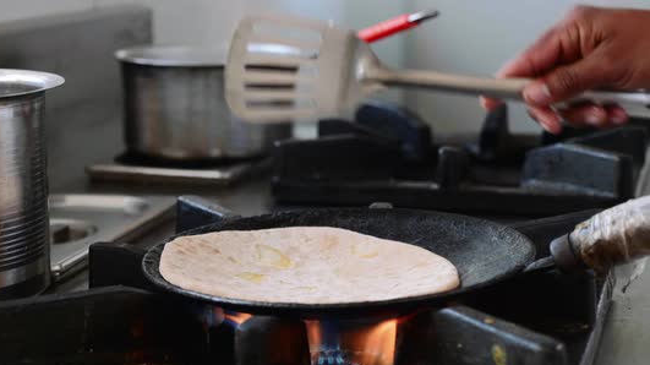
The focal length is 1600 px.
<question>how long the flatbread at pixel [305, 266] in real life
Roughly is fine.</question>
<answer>185mm</answer>
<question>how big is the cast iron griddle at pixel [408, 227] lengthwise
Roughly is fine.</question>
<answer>250mm</answer>
